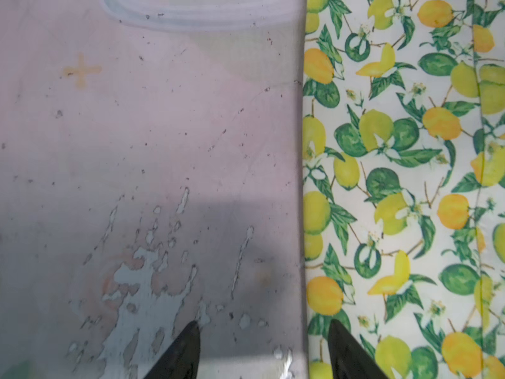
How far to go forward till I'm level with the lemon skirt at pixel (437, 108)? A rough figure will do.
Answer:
About 10 cm.
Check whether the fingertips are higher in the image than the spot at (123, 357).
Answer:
Yes.
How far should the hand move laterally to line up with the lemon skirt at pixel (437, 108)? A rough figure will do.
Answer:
Right 12 cm.
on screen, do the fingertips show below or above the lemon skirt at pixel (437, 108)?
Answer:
Below.
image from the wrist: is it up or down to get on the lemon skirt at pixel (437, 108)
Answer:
Up.
